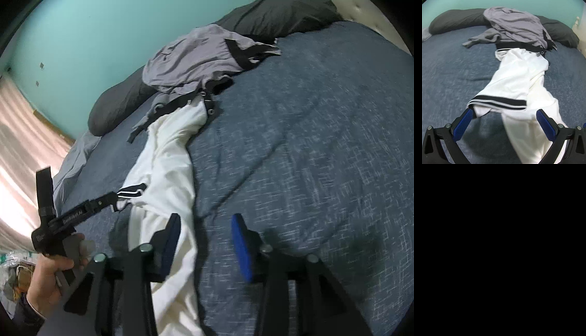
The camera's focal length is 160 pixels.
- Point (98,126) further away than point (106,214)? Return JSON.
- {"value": true}
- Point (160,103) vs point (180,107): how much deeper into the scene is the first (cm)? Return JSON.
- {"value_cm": 11.7}
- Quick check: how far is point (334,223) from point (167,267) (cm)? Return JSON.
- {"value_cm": 14.8}
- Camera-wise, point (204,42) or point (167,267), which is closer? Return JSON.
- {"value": "point (167,267)"}
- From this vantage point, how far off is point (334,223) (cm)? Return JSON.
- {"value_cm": 11.0}
